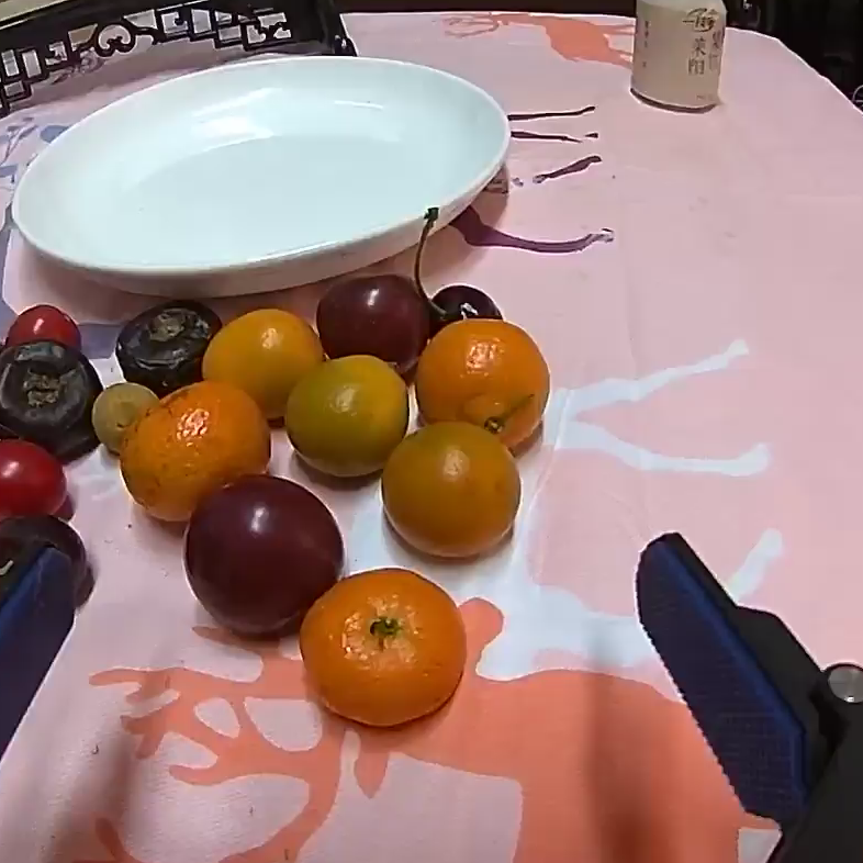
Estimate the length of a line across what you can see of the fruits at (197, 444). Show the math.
Real size: about 4.4 cm
Edge pixels: (127, 488), (258, 407)
Size in the image = sqrt((258 - 127)^2 + (488 - 407)^2) = 154 px
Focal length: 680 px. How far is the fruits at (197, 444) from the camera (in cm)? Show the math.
Depth = focal length * real size / size in the image = 680 * 4.4 / 154 = 19.4 cm
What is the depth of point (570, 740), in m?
0.136
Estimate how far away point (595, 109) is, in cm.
40.7
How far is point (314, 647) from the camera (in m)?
0.142
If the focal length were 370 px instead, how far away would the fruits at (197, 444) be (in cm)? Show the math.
Depth = focal length * real size / size in the image = 370 * 4.4 / 154 = 10.6 cm
